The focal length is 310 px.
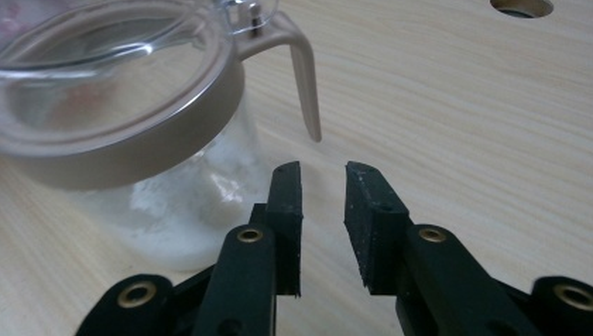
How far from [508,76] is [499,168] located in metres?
0.088

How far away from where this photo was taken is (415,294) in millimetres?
68

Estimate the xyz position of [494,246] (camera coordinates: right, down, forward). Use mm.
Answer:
(96, 38, 147)

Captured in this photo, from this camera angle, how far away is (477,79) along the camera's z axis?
0.715 ft

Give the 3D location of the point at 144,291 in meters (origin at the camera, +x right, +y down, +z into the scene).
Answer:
(-0.029, 0.024, 0.058)

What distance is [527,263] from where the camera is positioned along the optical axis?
0.464 feet

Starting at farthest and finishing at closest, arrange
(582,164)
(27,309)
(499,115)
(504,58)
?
1. (504,58)
2. (499,115)
3. (582,164)
4. (27,309)

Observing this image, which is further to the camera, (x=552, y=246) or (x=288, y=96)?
(x=288, y=96)

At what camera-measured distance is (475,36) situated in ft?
0.818

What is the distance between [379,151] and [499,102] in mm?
94

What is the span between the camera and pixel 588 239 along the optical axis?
0.479 ft

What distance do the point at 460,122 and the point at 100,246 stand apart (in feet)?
0.730

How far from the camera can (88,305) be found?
14.3 centimetres

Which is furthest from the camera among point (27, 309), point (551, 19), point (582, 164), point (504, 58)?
point (551, 19)

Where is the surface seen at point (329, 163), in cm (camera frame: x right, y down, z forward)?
(2.0, -0.3, 18.3)

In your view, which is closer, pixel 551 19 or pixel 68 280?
pixel 68 280

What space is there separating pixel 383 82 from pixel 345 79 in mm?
28

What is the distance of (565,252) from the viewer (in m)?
0.143

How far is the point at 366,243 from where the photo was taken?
78 mm

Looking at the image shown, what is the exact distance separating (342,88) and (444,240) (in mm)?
170

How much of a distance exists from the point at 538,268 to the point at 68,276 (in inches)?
8.88

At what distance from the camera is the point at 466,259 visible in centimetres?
6.2
